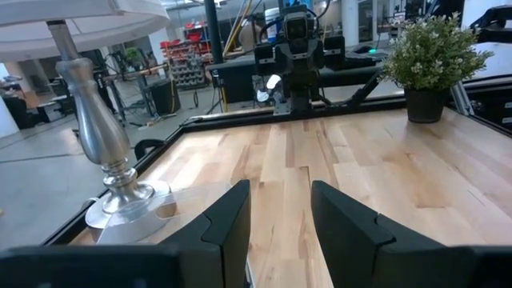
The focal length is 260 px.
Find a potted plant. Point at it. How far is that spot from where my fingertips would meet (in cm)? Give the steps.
Where the fingertips would meet: pixel (282, 191), depth ≈ 11.0 cm
Potted plant: pixel (434, 59), depth ≈ 50.7 cm
Ahead = object depth − fingertip depth = 50.7 − 11.0 = 39.7 cm
Right of the fingertips ≈ 33.9 cm
Down from the fingertips ≈ -19.1 cm
Straight-line distance = √(ahead² + right² + down²) = √(39.7² + 33.9² + (-19.1)²) = 55.6 cm
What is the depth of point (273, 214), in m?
0.370
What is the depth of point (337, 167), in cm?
45.8
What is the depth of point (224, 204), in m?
0.082
